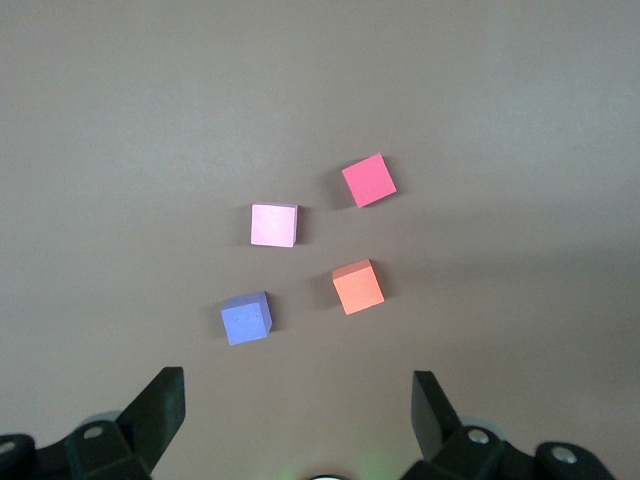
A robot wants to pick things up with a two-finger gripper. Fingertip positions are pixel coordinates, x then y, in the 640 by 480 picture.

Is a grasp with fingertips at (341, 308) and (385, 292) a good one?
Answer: Yes

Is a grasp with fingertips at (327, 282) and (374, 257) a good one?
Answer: Yes

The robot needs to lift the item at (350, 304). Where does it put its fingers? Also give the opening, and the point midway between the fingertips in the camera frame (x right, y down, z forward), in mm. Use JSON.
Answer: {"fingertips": [[333, 293], [382, 276]], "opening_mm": 82, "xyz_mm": [55, 65, 617]}

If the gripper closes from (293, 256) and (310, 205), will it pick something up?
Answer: No

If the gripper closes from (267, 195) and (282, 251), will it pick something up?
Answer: Yes

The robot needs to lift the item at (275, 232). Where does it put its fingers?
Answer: [[248, 222], [302, 225]]

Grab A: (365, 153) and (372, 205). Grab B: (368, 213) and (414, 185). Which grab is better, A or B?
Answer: A

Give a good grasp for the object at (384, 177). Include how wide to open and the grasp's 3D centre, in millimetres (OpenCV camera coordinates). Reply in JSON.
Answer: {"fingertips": [[342, 191], [391, 169]], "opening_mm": 80, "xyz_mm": [67, -96, 587]}

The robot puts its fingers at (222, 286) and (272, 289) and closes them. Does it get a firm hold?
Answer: No

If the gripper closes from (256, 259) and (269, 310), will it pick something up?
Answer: No

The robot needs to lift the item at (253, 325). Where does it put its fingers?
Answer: [[239, 291], [254, 342]]

